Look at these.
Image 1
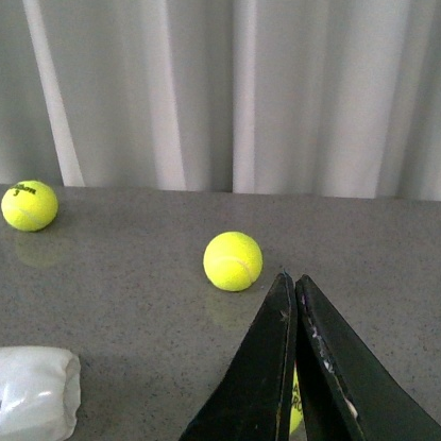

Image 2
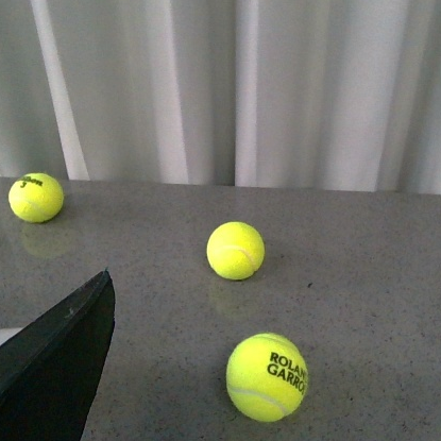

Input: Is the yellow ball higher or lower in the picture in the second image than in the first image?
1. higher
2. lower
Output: 2.
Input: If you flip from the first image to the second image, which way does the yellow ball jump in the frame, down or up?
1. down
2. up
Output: 1.
